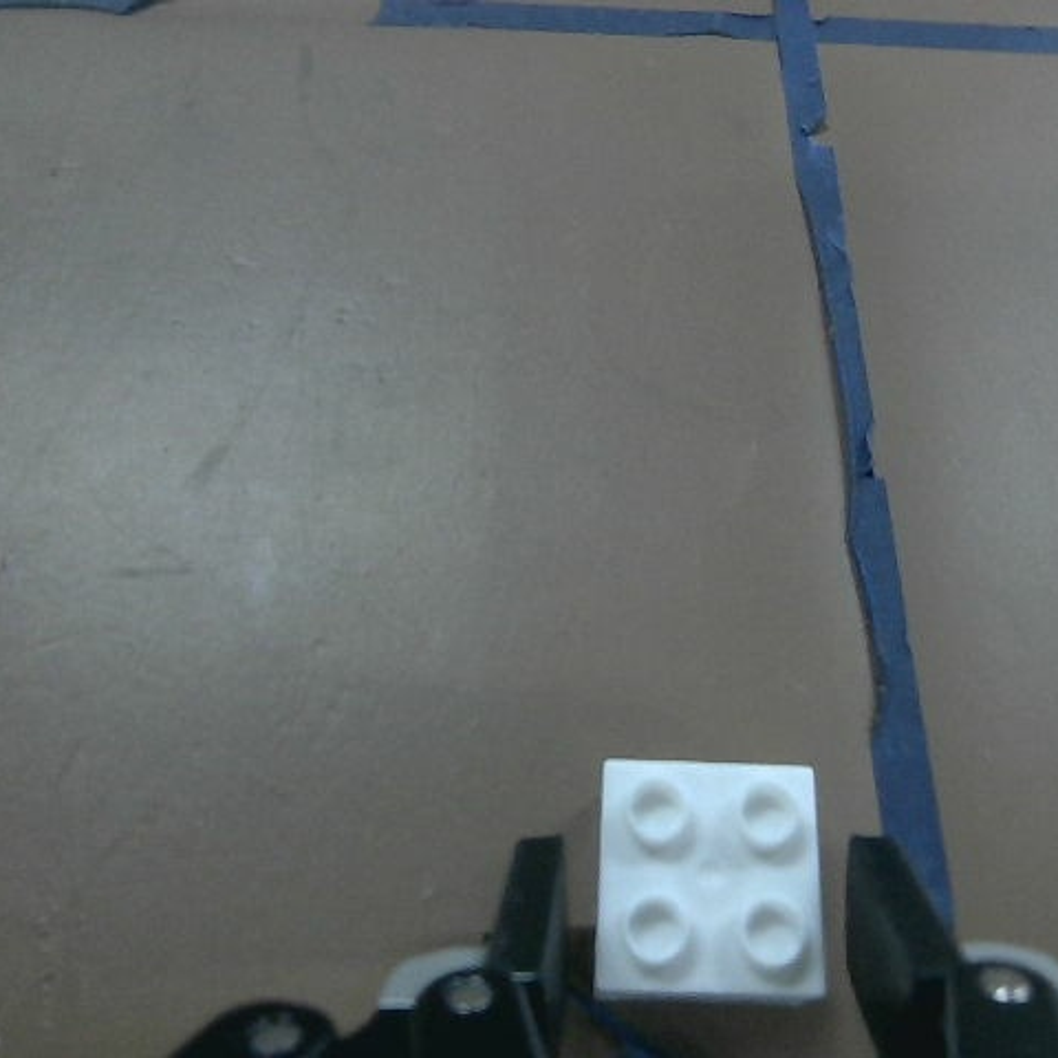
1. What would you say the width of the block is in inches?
1.2 inches
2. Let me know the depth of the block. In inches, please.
5.8 inches
